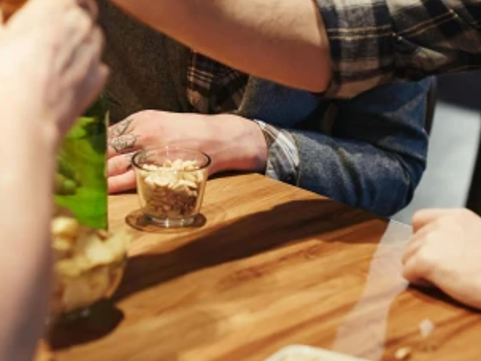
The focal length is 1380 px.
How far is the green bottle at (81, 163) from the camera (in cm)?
146.4
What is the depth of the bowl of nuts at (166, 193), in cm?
153.0
